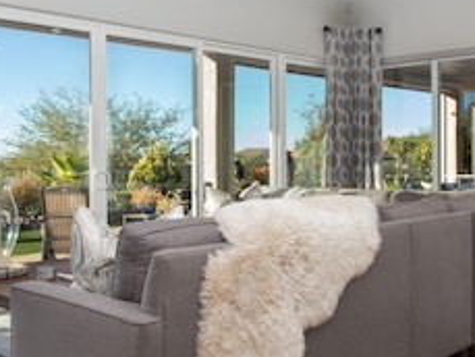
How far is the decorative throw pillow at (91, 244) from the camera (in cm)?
252.9
